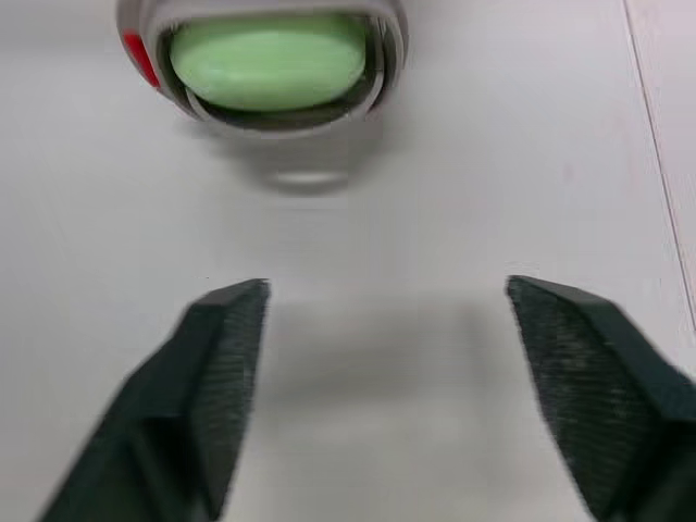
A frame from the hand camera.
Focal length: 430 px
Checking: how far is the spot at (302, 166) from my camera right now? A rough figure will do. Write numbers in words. One hundred thirty-three millimetres.
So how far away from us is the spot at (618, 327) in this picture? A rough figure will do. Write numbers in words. Seventy millimetres.
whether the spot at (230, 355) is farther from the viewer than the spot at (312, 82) No.
